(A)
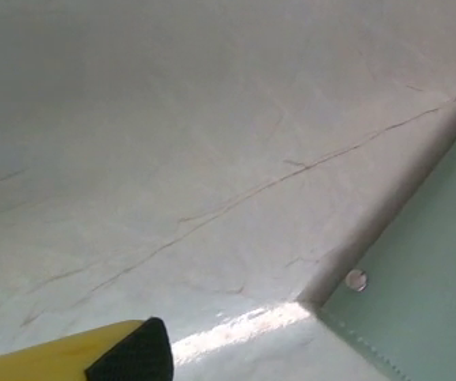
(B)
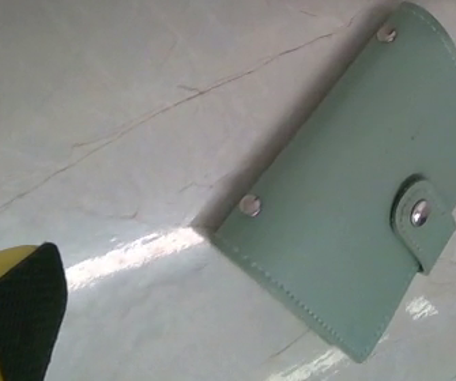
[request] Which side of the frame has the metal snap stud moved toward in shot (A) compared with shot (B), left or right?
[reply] Right
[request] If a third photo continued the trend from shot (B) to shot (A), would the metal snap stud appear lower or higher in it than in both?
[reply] Lower
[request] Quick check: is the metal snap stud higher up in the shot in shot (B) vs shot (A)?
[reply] Yes
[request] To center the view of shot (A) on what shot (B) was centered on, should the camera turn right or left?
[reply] Right
